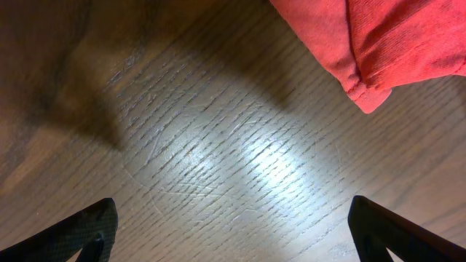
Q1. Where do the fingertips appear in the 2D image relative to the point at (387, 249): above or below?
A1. above

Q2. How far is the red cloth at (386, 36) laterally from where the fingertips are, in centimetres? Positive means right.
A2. 6.2

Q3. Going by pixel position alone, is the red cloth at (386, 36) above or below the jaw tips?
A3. above

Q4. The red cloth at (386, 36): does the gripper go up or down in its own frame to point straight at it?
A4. up

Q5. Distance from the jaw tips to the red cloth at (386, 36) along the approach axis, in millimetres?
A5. 29

